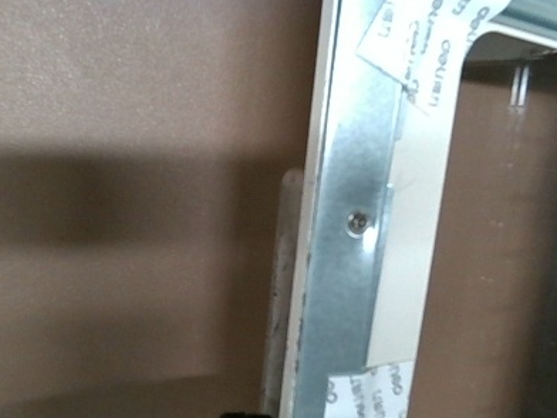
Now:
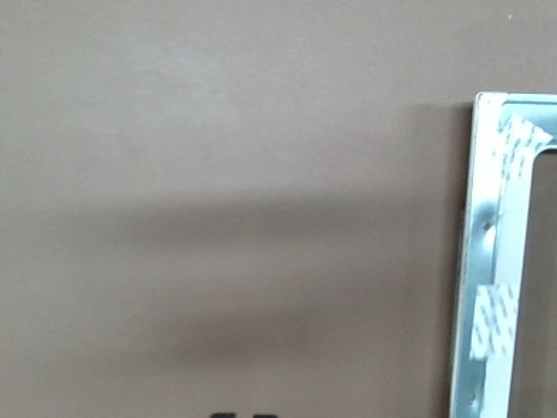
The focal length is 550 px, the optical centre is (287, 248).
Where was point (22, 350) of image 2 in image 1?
out of view
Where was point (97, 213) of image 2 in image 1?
out of view
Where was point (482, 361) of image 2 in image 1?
out of view
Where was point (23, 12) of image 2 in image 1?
out of view
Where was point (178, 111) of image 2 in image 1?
out of view
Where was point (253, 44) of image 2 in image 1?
out of view
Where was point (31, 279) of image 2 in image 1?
out of view
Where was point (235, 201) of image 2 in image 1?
out of view
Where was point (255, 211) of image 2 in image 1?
out of view
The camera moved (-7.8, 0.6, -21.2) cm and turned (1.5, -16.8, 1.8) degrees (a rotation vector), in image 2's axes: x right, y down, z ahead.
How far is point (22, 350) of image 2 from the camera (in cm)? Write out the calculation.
Match in image 1: out of view, so can't triangulate
Estimated depth ≈ 37.6 cm
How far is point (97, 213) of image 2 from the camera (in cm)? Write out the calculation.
Match in image 1: out of view, so can't triangulate
Estimated depth ≈ 36.5 cm
